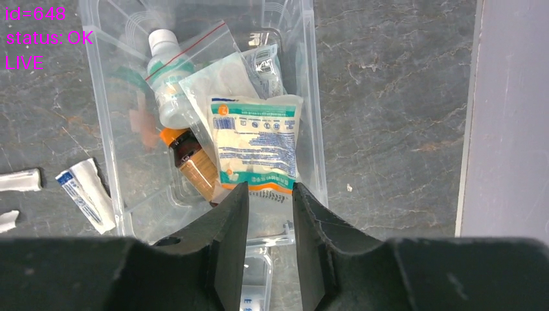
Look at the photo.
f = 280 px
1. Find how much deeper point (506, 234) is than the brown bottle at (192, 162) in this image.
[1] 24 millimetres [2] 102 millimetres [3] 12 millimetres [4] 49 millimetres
4
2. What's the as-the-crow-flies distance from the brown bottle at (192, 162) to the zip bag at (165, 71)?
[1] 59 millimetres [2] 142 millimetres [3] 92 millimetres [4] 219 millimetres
3
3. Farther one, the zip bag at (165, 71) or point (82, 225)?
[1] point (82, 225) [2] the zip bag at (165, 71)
1
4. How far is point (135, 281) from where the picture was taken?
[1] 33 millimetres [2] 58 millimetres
1
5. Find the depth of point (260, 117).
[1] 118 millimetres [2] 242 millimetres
2
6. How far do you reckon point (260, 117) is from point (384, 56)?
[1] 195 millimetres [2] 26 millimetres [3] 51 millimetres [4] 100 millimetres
1
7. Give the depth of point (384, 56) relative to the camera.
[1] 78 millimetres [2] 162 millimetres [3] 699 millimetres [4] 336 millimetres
4
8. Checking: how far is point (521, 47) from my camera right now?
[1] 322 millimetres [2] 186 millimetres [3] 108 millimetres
1
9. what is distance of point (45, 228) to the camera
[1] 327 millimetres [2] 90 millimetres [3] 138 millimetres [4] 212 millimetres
1
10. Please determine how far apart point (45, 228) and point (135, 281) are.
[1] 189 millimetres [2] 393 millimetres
2
